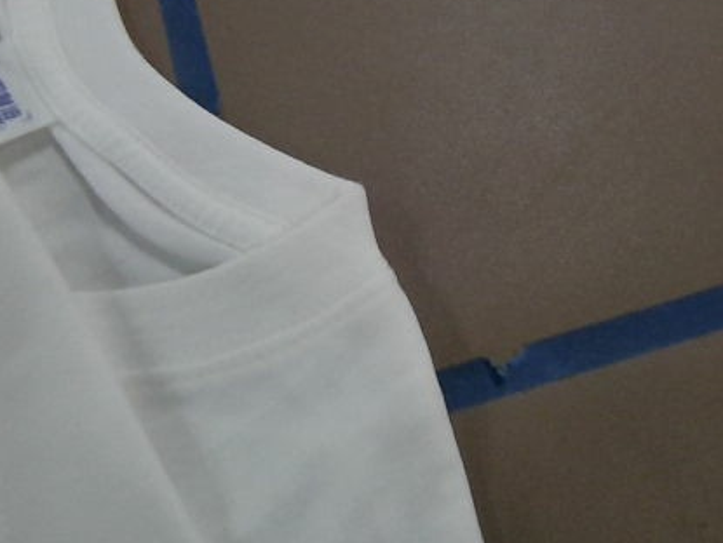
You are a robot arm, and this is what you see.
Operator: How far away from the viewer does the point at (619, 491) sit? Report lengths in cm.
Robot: 17
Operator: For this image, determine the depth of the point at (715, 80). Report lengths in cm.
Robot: 20
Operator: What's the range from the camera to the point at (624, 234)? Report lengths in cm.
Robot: 19
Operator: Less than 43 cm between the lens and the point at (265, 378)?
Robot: yes
